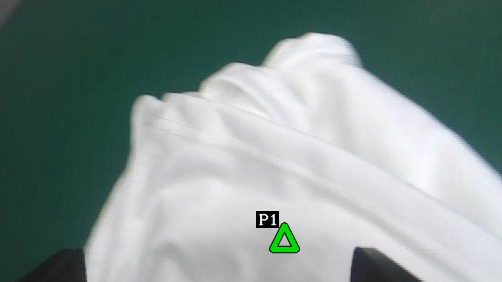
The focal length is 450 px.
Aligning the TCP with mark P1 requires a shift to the right.
